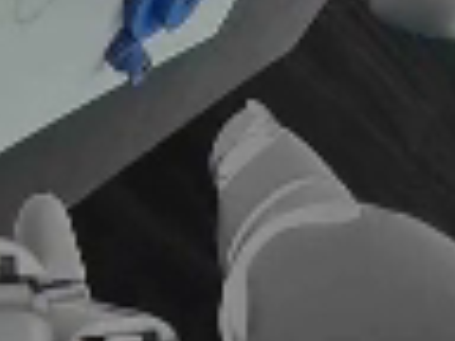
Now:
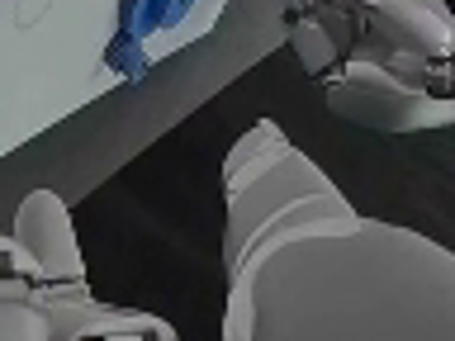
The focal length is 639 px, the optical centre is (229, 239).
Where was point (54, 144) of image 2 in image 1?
[55, 141]
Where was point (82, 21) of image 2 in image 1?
[84, 18]
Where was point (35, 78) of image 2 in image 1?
[36, 73]
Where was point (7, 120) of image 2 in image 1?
[6, 116]
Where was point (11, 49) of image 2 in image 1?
[11, 44]
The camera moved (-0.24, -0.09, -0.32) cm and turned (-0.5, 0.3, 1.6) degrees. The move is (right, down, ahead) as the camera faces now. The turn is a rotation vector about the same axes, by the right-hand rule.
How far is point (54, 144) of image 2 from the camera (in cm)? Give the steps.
Match in image 1: (55, 141)
Lens distortion: too large to triangulate
Estimated depth: about 37.2 cm
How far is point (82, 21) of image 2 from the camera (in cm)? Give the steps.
Match in image 1: (84, 18)
Lens distortion: too large to triangulate
Estimated depth: about 28.7 cm
